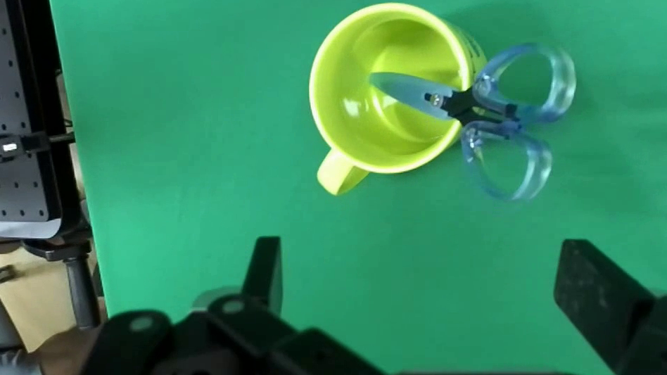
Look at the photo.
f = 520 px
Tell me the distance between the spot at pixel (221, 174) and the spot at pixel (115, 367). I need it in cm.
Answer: Estimated: 34.9 centimetres.
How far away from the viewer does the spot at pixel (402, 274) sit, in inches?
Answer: Its depth is about 15.3 inches.
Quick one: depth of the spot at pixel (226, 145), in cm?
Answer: That's 42.8 centimetres.
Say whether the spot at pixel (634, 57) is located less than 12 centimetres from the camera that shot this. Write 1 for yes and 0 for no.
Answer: 0
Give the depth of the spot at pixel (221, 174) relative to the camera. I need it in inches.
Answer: Roughly 17.1 inches.
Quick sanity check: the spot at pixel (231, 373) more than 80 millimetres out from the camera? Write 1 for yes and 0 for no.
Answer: 1
